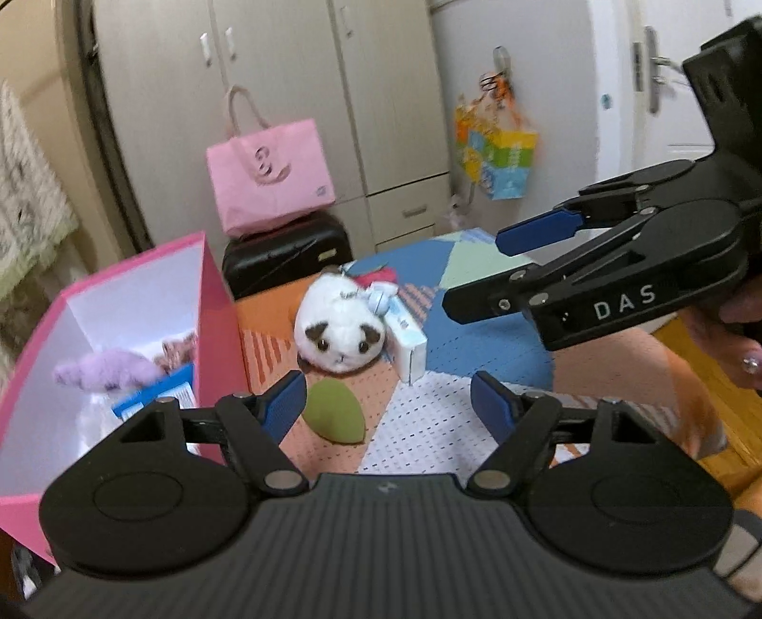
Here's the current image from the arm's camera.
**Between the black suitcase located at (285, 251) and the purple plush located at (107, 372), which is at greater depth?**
The black suitcase.

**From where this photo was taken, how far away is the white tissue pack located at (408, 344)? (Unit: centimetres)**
I'd say 25.9 cm.

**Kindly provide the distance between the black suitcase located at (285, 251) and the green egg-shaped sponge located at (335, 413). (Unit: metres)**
Estimated: 0.712 m.

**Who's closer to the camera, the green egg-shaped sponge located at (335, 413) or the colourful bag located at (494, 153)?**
It's the green egg-shaped sponge.

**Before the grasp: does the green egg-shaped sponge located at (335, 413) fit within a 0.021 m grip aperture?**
nope

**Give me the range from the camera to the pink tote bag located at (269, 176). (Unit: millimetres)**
It's 867 mm away.

